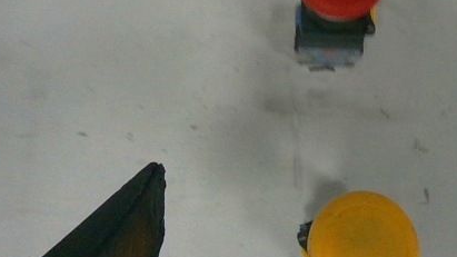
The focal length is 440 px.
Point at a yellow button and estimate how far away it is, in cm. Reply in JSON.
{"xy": [363, 243], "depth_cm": 14.9}
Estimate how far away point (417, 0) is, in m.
0.27
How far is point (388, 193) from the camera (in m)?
0.23
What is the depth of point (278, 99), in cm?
24.4
